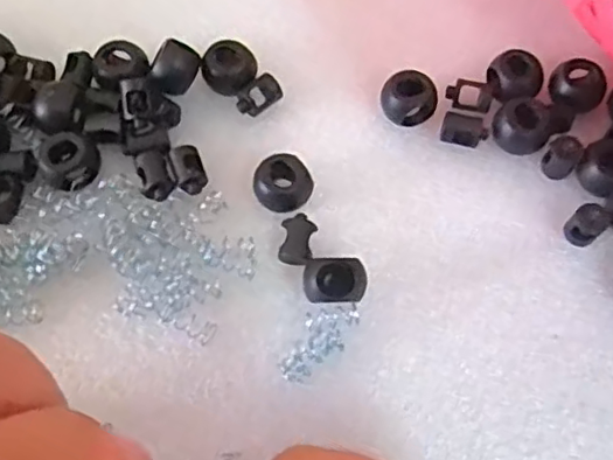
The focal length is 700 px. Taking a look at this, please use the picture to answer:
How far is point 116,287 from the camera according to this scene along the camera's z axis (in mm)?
204

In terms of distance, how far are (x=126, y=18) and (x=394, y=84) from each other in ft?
0.315

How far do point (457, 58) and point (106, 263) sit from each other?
13.3 centimetres

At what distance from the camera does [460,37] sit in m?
0.240

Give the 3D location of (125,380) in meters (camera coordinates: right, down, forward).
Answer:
(-0.050, 0.042, 0.196)

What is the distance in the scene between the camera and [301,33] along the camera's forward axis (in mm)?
243

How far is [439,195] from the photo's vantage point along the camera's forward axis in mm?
217

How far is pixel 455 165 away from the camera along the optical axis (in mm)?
221

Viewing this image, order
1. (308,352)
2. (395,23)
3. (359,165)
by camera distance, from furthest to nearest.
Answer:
(395,23) > (359,165) > (308,352)

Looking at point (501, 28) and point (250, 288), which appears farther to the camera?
point (501, 28)

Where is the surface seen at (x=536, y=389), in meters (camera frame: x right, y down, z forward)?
(0.064, 0.044, 0.192)

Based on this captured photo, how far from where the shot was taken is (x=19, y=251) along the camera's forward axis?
0.207m

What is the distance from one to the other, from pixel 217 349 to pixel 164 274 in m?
0.027

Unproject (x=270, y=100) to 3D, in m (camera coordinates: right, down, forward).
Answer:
(-0.012, -0.042, 0.230)

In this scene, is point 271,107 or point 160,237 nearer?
point 160,237

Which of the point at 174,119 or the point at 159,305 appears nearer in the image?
the point at 159,305

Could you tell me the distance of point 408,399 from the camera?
192 millimetres

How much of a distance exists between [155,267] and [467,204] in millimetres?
96

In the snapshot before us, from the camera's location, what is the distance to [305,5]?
0.248 metres

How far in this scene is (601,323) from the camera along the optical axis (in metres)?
0.200

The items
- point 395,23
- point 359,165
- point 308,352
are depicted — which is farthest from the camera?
point 395,23

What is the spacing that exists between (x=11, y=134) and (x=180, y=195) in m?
0.056

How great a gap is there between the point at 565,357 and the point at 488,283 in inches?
1.18
